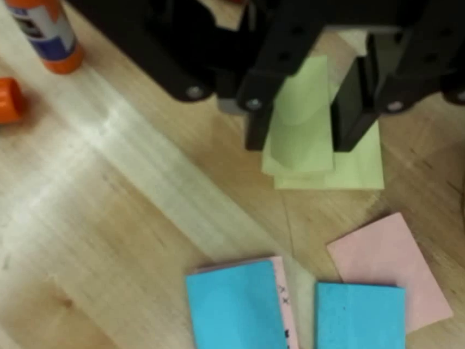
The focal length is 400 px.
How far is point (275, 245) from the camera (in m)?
0.192
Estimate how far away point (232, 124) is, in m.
0.201
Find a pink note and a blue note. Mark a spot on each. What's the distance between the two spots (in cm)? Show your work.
Pink note: at (377, 255), depth ≈ 19.0 cm
Blue note: at (232, 293), depth ≈ 18.0 cm
Gap across the image ≈ 7.1 cm
Depth gap = 19.0 − 18.0 = 1.0 cm
Straight-line distance = √(gap across the image² + depth gap²) = √(7.1² + 1.0²) = 7.2 cm
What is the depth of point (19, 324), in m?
0.182
